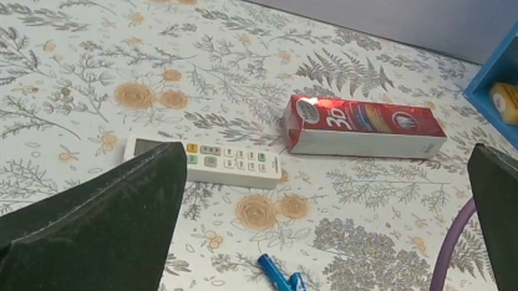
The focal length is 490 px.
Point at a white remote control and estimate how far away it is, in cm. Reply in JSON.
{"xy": [235, 167], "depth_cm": 47.5}
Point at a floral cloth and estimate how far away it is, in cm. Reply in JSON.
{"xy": [72, 52], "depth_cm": 52.5}
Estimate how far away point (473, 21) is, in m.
0.851
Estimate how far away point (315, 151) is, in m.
0.549
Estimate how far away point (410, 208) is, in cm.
55.2
